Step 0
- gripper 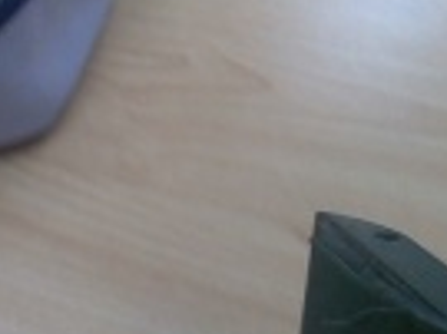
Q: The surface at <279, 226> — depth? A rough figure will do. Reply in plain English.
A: About 192 millimetres.
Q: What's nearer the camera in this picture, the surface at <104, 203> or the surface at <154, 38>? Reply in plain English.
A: It's the surface at <104, 203>.
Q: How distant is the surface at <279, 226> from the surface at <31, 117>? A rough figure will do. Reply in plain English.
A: It comes to 71 millimetres.
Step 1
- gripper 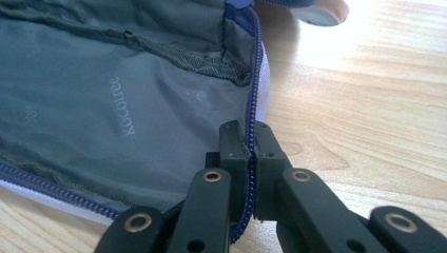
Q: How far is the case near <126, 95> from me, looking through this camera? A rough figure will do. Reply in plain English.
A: It's roughly 116 millimetres from the lens.
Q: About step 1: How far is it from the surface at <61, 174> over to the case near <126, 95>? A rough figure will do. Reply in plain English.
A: Best guess: 46 millimetres.
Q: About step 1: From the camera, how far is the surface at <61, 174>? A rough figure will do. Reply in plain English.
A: Maybe 93 millimetres.
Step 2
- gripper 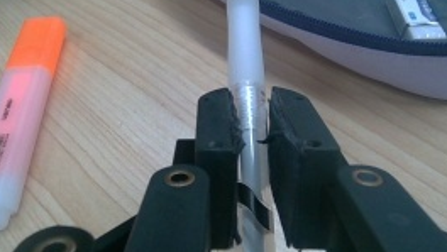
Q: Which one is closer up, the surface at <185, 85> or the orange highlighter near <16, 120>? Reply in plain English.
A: The orange highlighter near <16, 120>.
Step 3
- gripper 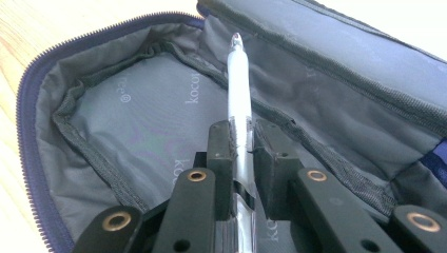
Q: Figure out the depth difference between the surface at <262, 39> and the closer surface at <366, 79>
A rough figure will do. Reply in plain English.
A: Depth difference is 31 millimetres.
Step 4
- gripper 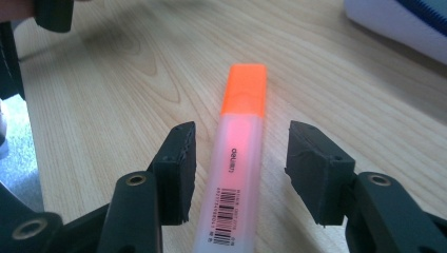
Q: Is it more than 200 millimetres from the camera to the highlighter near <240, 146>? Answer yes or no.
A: no
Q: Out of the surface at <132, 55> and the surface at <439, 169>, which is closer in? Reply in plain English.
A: I'd say the surface at <439, 169>.
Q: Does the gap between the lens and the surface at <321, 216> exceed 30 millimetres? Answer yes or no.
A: yes
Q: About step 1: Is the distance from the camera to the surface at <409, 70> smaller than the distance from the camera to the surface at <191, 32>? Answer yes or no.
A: no
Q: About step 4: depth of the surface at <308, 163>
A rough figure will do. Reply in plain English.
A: Estimated at 79 millimetres.
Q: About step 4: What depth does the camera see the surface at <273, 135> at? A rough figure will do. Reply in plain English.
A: The camera is 132 millimetres from the surface at <273, 135>.
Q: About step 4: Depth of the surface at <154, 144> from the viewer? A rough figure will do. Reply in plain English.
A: 143 millimetres.
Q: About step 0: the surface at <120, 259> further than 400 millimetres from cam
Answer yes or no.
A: no
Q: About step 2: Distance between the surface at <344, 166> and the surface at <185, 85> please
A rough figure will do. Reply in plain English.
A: My estimate is 134 millimetres.
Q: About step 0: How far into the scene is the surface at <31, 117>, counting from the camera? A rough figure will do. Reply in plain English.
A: It's 190 millimetres away.
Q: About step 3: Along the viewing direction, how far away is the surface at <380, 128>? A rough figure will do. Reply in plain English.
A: 117 millimetres or so.
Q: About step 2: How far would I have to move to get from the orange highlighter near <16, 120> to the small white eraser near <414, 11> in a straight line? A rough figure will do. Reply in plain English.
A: Roughly 211 millimetres in a straight line.
